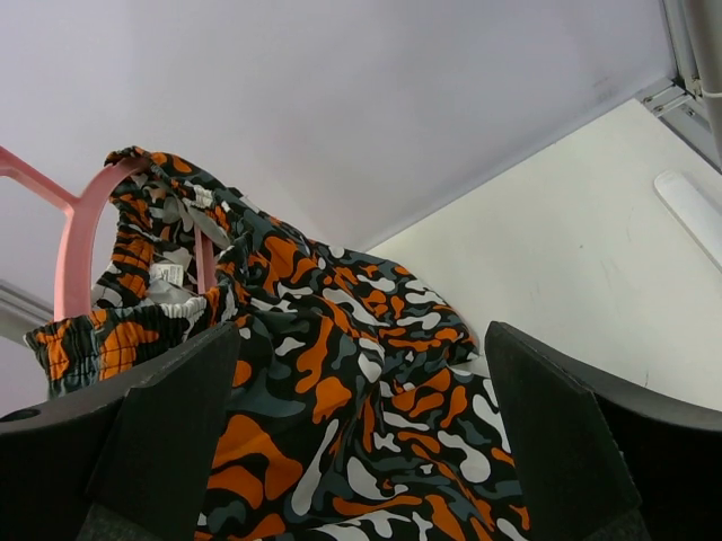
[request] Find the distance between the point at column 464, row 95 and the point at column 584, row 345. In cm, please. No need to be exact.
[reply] Going straight from the point at column 464, row 95 to the point at column 584, row 345 covers 39 cm.
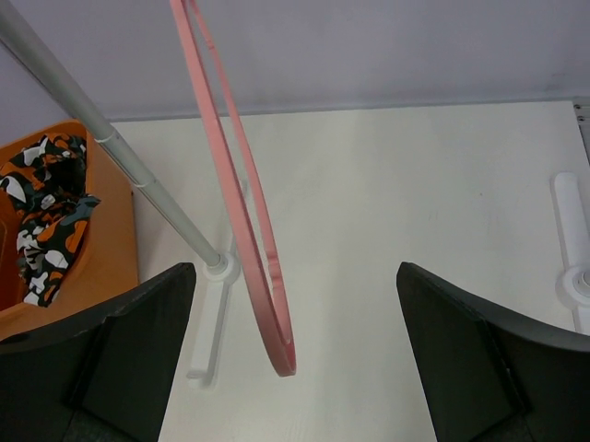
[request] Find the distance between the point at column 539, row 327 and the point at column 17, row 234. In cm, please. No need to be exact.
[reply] Going straight from the point at column 539, row 327 to the point at column 17, row 234 covers 90 cm.
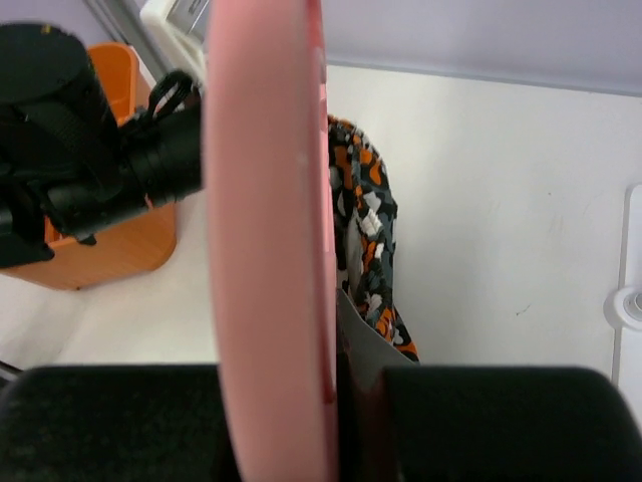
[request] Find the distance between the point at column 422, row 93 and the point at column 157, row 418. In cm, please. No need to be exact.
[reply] Going straight from the point at column 422, row 93 to the point at column 157, row 418 covers 76 cm.
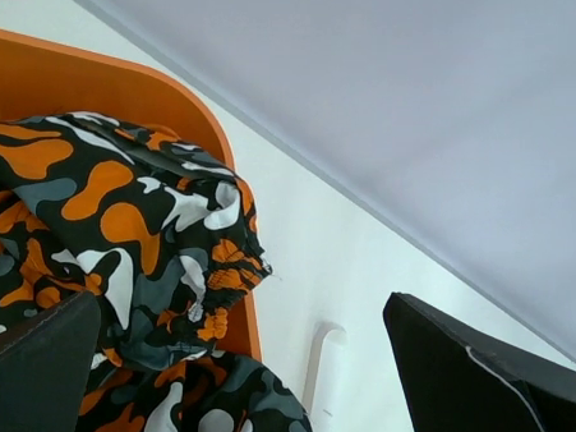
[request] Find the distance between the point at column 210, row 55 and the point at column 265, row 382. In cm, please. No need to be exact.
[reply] Going straight from the point at column 210, row 55 to the point at column 265, row 382 covers 44 cm.
